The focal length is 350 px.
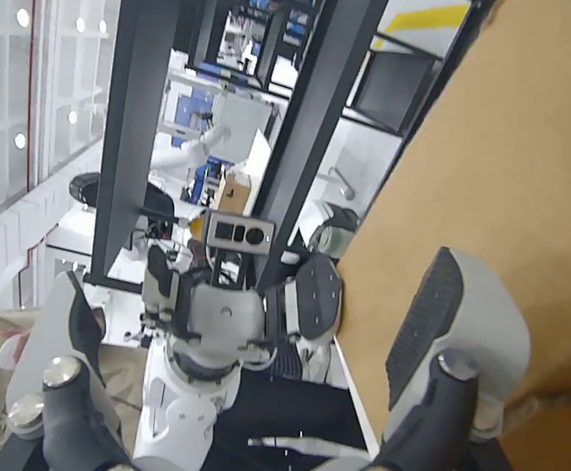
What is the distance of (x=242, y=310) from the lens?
26.4 cm

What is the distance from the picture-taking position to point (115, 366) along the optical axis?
824 millimetres

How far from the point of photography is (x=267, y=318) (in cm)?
26.4

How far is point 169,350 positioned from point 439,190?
0.261 m

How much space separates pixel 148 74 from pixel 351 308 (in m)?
0.605

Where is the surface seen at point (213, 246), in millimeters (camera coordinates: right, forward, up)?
(-68, 319, -17)

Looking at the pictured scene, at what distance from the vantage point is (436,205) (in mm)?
171

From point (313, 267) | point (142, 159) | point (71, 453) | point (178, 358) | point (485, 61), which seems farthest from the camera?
point (142, 159)

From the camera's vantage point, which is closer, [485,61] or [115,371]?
[485,61]

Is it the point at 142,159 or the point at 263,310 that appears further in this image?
the point at 142,159

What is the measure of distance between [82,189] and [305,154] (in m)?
1.363

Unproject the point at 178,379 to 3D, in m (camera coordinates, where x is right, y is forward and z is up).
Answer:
(-0.100, 0.317, -0.138)

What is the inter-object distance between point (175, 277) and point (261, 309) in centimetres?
7.1

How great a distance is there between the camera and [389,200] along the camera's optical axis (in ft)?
0.664

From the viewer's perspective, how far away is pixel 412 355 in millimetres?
86

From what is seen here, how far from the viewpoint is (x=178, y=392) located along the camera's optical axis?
335 millimetres

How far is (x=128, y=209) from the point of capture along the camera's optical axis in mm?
737

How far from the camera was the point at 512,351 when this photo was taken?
76 millimetres

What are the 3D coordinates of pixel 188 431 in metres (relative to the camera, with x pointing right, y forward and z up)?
(-0.101, 0.351, -0.207)

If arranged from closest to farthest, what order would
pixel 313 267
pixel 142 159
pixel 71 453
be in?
1. pixel 71 453
2. pixel 313 267
3. pixel 142 159

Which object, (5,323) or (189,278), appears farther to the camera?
(5,323)

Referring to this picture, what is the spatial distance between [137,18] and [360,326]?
1.729 ft
